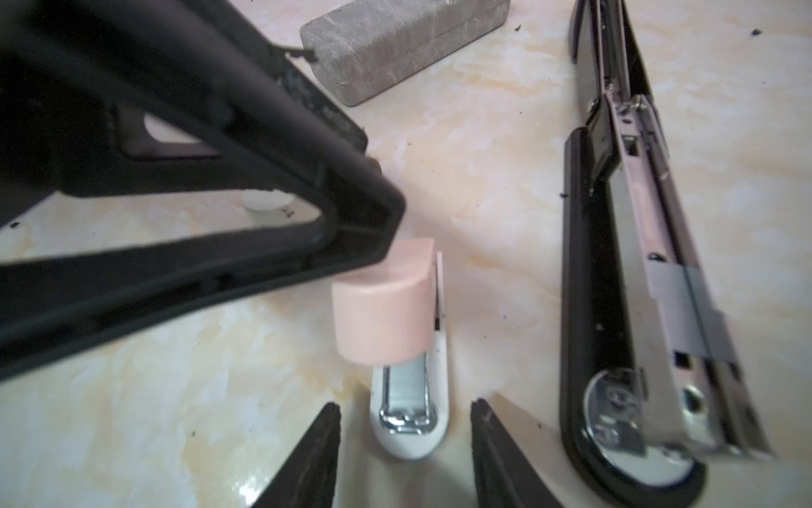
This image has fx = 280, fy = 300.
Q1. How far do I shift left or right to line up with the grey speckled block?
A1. Left 17 millimetres.

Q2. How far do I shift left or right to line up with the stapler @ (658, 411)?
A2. Right 62 millimetres.

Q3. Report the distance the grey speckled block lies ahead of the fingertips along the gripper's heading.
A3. 161 millimetres.

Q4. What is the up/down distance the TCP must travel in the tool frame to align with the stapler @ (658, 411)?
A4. Up 25 millimetres.

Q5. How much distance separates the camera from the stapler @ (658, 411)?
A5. 68 millimetres.

